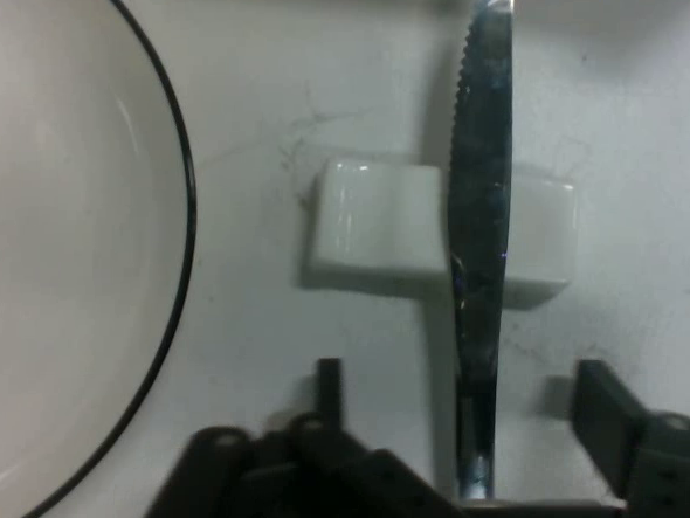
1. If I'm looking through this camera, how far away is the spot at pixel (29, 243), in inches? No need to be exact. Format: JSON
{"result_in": 8}
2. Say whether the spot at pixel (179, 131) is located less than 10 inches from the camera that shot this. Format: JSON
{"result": true}
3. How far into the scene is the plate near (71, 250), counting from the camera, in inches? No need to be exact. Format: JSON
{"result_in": 8}
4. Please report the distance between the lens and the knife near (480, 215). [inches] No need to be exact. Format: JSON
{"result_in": 8}
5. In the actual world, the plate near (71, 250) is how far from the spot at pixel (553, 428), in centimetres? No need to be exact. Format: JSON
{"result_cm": 15}
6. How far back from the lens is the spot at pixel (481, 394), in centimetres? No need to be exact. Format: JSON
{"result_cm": 19}
